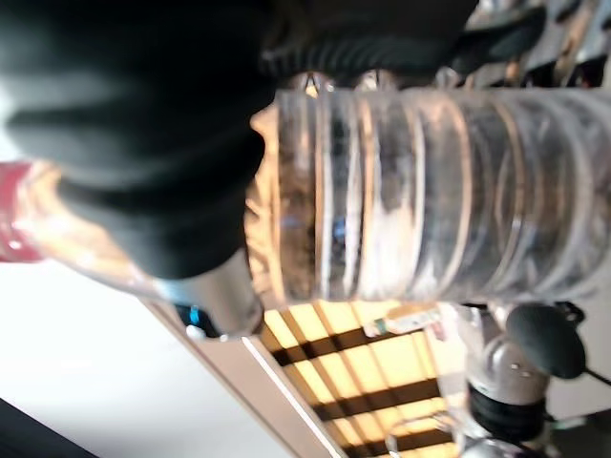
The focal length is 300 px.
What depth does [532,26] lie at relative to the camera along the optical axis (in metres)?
0.123

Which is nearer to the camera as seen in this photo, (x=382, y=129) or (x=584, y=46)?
(x=382, y=129)

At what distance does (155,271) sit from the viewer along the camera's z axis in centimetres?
8.5

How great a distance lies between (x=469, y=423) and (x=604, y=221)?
243 mm

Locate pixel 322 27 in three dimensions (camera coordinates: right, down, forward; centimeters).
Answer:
(0.7, -4.8, 6.7)

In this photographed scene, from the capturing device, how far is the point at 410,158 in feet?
0.269

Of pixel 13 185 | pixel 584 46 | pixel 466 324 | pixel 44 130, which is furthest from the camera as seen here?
pixel 466 324

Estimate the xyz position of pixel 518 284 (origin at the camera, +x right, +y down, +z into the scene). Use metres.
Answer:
(0.069, 0.012, 0.092)

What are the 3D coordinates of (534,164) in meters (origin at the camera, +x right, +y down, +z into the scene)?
(0.065, -0.021, 0.081)

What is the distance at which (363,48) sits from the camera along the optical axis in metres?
0.074

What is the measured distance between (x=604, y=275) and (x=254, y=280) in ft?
0.346

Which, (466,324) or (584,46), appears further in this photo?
(466,324)

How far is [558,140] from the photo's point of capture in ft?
0.267

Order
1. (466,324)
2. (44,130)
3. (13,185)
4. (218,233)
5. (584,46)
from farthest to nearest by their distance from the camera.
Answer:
(466,324) → (584,46) → (13,185) → (218,233) → (44,130)

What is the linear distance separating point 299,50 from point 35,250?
4.19 inches

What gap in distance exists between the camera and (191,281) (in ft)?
0.289

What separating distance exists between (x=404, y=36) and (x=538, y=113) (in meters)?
0.047

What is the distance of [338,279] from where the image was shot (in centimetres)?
9.6

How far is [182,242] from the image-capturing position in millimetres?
70

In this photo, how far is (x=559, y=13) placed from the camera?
0.156 meters

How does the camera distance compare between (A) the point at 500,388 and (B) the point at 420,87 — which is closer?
(B) the point at 420,87

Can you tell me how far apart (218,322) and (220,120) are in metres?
0.073
